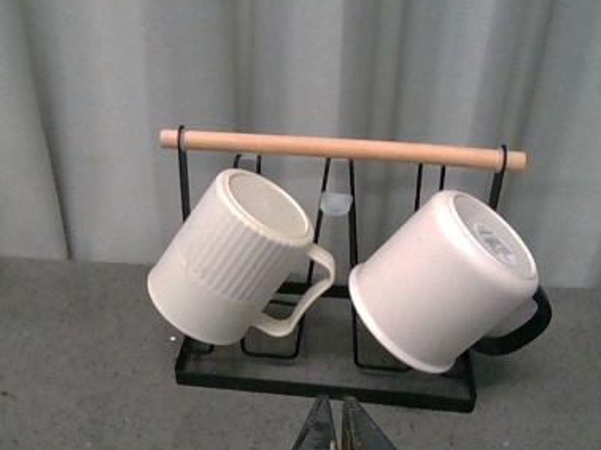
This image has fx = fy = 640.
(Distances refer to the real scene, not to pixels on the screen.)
How far are pixel [86, 372] and pixel [304, 107] from each other?
Answer: 28.3 centimetres
Let me know the depth of pixel [304, 107].
Answer: 54.9 centimetres
For this image, determine the depth of pixel [110, 142].
Answer: 56.3 centimetres
How far does pixel [403, 396] sit from pixel [315, 356]?
Answer: 7.9 centimetres
I need the actual distance from pixel [110, 142] to pixel [277, 32], not the on-screen one.
Answer: 17.5 centimetres
